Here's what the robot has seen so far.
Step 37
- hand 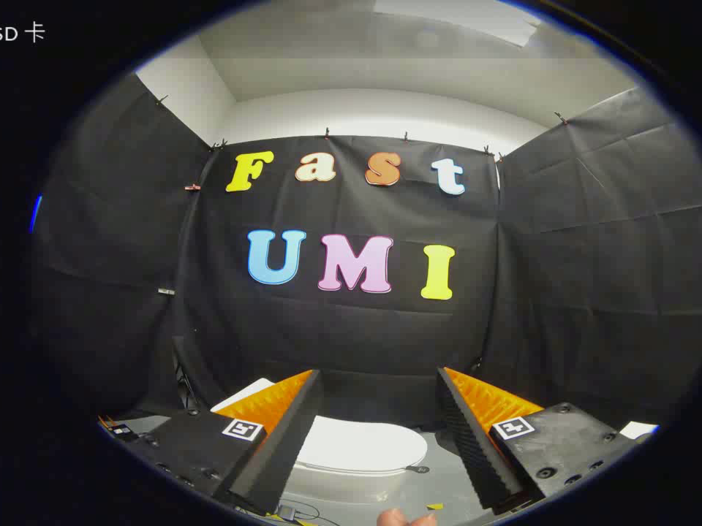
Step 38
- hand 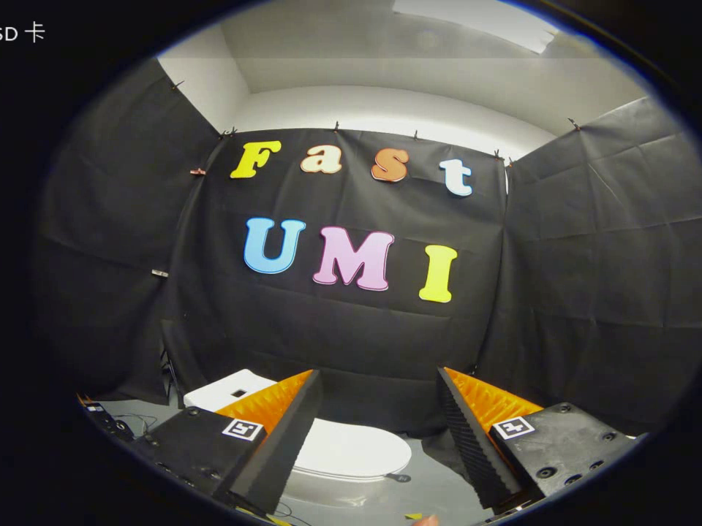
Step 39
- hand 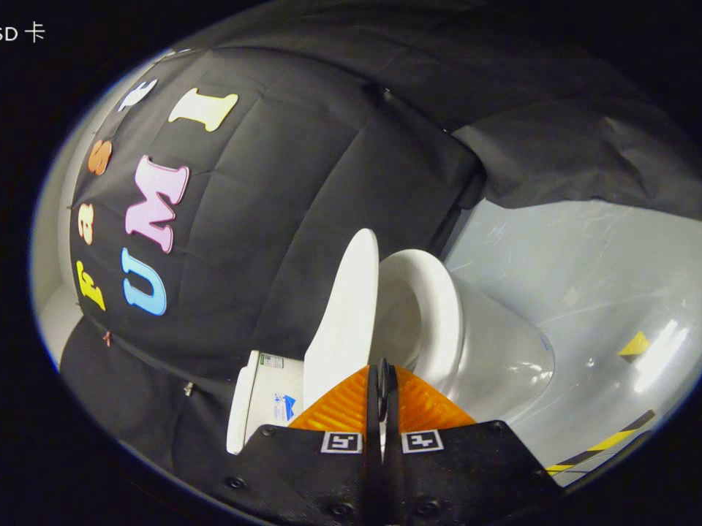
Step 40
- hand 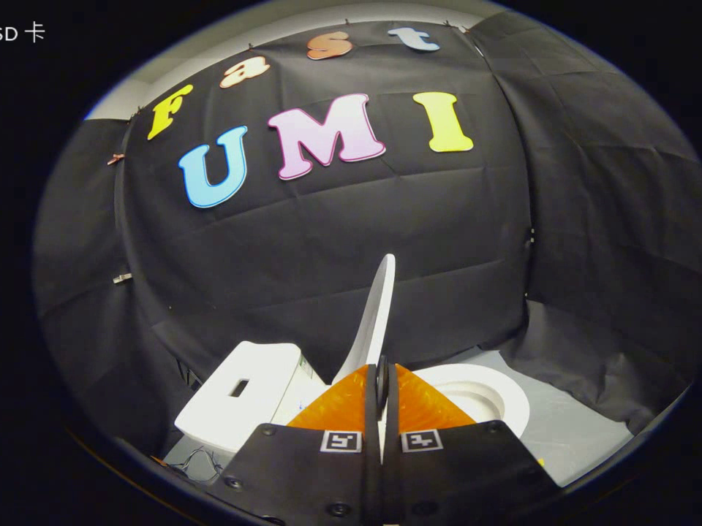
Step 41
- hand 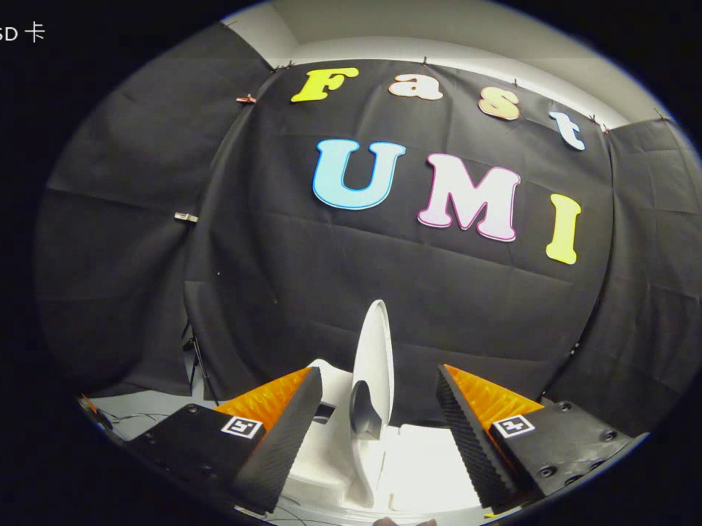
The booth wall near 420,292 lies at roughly 0.720 meters from the camera.
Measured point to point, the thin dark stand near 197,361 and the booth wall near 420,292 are 1.020 meters apart.
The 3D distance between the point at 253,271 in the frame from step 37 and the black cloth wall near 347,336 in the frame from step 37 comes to 0.589 meters.
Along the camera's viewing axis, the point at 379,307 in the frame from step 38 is 1.042 meters out.
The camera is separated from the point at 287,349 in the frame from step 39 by 0.925 meters.
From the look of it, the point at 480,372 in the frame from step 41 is 0.677 meters from the camera.
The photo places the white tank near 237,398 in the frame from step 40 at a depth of 0.328 meters.
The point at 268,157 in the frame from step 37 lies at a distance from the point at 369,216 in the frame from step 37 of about 0.816 meters.
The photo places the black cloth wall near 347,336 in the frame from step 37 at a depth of 1.058 meters.
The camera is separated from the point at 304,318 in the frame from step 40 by 0.806 meters.
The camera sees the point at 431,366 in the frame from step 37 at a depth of 1.014 meters.
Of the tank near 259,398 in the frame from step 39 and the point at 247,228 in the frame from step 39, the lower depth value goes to the tank near 259,398 in the frame from step 39.
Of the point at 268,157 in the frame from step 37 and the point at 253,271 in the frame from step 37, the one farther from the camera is the point at 268,157 in the frame from step 37.
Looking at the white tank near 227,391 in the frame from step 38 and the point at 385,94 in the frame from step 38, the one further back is the point at 385,94 in the frame from step 38.
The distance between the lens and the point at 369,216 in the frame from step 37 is 1.192 meters.
